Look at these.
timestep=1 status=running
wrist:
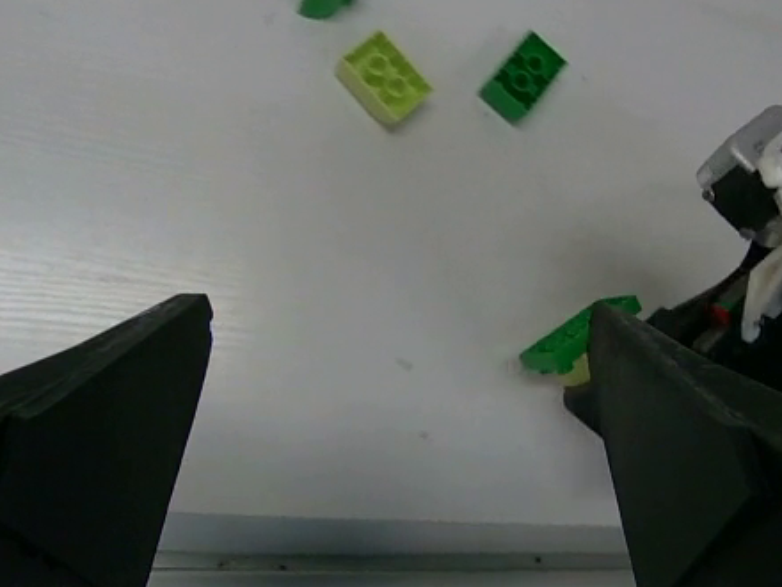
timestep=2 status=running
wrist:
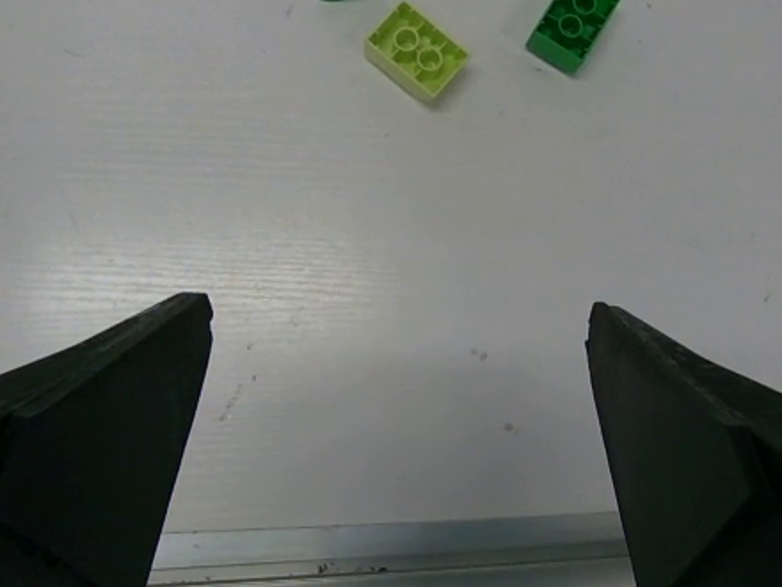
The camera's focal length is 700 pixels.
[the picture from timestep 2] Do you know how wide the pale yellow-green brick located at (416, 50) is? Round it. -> 5 centimetres
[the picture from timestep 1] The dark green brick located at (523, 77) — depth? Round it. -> 42 centimetres
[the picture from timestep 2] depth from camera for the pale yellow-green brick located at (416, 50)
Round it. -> 36 centimetres
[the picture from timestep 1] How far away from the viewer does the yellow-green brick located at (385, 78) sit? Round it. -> 40 centimetres
